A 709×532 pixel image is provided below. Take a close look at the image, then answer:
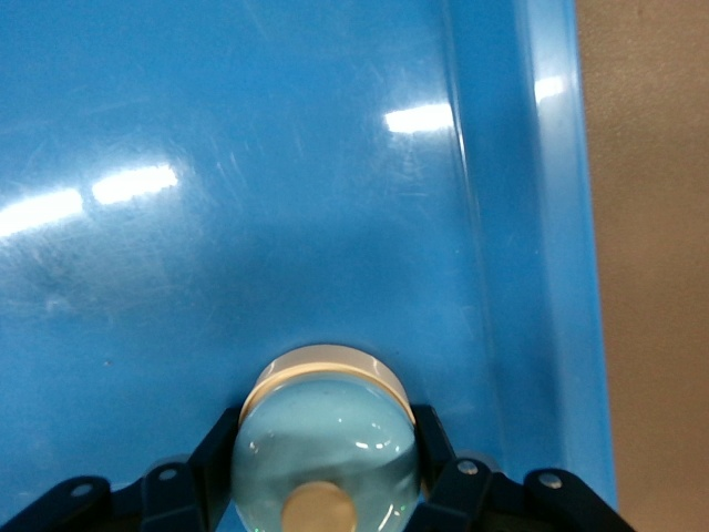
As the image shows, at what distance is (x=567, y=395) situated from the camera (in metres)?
0.121

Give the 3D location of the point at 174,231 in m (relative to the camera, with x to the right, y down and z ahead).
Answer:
(-0.060, -0.012, 0.140)

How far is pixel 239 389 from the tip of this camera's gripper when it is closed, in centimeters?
3.7

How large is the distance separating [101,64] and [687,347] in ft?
0.714

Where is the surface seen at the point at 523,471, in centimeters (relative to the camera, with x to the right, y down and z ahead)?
(5.6, 6.9, 14.4)

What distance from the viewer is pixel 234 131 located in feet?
0.441

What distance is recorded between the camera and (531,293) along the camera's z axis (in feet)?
0.402

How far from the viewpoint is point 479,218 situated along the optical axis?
0.137 metres

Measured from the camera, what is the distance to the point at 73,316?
0.476 feet

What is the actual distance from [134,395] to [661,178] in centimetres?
19.5

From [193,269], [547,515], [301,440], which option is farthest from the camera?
[193,269]

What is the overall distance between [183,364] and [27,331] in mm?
54

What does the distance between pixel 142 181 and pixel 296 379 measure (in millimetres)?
80

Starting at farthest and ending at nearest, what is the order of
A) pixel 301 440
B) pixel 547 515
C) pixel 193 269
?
pixel 193 269, pixel 301 440, pixel 547 515

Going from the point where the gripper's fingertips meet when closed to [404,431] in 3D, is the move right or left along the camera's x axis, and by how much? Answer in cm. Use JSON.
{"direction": "right", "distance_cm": 2.5}

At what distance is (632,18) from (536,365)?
111 mm

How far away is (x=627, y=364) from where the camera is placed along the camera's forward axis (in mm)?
152

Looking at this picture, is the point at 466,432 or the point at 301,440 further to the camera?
the point at 466,432

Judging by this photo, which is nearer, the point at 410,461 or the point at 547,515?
the point at 547,515

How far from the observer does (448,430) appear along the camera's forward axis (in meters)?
0.152

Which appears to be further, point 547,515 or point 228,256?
point 228,256

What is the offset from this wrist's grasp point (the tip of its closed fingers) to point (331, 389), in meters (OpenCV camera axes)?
(0.003, -0.023, -0.035)

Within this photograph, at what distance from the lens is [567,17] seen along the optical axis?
10.5 centimetres

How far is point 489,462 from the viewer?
15.3 cm

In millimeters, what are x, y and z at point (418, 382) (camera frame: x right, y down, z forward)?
(21, 40, 149)

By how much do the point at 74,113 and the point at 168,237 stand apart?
1.87 inches
